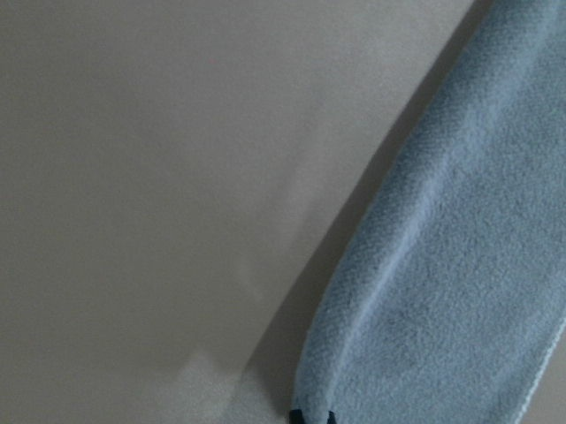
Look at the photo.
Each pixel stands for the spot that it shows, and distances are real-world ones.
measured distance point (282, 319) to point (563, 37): 6.6 in
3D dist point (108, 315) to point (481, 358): 6.4 in
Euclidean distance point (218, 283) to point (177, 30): 3.4 in
